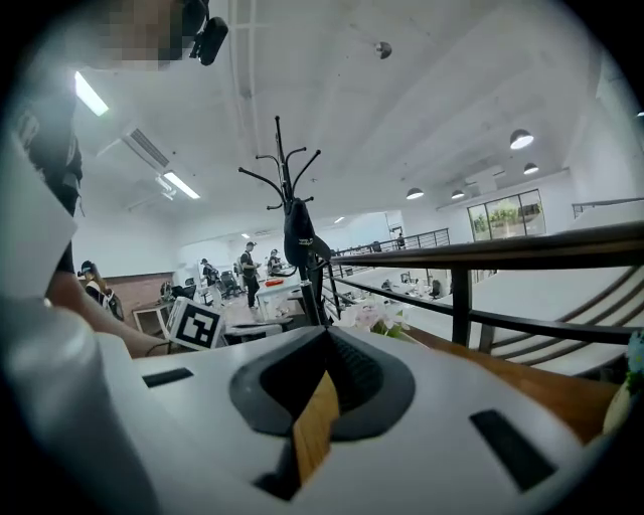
How far away does point [400, 127] sit from the point where this was shot? Give it in metres. A rough figure will do. Answer: From the lens, point [400, 127] is about 2.6 metres away.
Point [183, 284] and point [229, 135]: which is further from the camera? Answer: For point [183, 284] versus point [229, 135], the deeper object is point [183, 284].
So which is further, point [290, 289] or point [436, 156]? Answer: Comparing point [436, 156] and point [290, 289], the more distant object is point [436, 156].
For this image, is point [218, 227] less than 6.3 metres away from the camera? Reply YES or NO. Answer: YES.
So how far away from us is point [186, 228] in this picture? Give it in metres. A rough figure will do. Answer: Seen from the camera, point [186, 228] lies at a depth of 3.5 metres.
